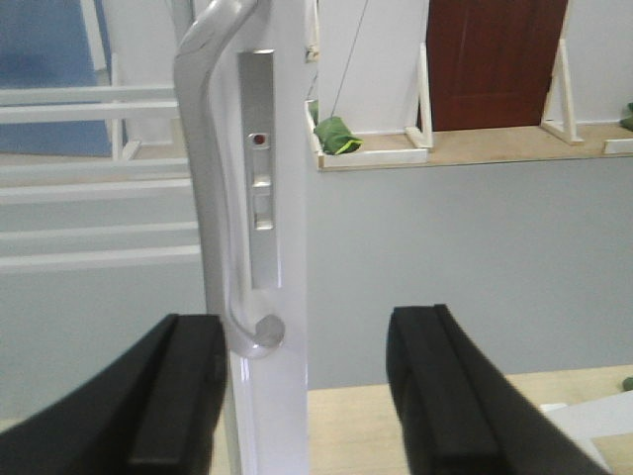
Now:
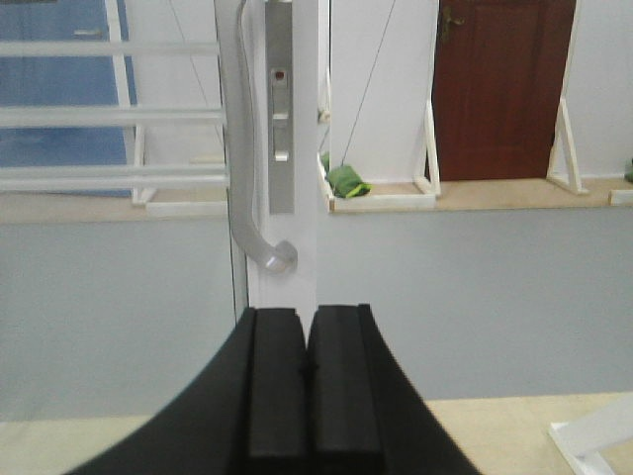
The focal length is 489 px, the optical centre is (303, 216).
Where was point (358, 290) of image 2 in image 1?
[349, 257]
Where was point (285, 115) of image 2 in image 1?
[267, 181]
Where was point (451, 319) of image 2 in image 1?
[443, 288]
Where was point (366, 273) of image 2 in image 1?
[357, 238]
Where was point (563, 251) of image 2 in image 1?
[556, 209]
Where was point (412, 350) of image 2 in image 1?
hidden
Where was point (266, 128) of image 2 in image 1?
[245, 198]
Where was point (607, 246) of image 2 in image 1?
[601, 203]
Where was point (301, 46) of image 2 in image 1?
[284, 102]
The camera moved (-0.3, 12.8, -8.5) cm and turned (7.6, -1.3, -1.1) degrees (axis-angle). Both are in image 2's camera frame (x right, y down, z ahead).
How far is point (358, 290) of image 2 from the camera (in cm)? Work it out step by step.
In image 1: (349, 257)
Lens distortion: small
Without the rotation = (349, 257) rotated by (-7.6, 1.3, 1.1) degrees = (360, 325)
Parallax in y = 325 - 290 = 35 px
Pixels from centre = 325 - 216 = 109 px
Depth = (focal length * move down - pixels from centre * move ahead) / parallax = (489 * 12.8 - 109 * (-8.5)) / 35 = (6259.2 - (-926.5)) / 35 = 7185.7 / 35 = 205.3 cm
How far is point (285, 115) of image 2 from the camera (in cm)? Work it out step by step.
In image 1: (267, 181)
Lens distortion: small
Without the rotation = (267, 181) rotated by (-7.6, 1.3, 1.1) degrees = (278, 245)
Parallax in y = 245 - 115 = 130 px
Pixels from centre = 245 - 216 = 29 px
Depth = (focal length * move down - pixels from centre * move ahead) / parallax = (489 * 12.8 - 29 * (-8.5)) / 130 = (6259.2 - (-246.5)) / 130 = 6505.7 / 130 = 50.0 cm
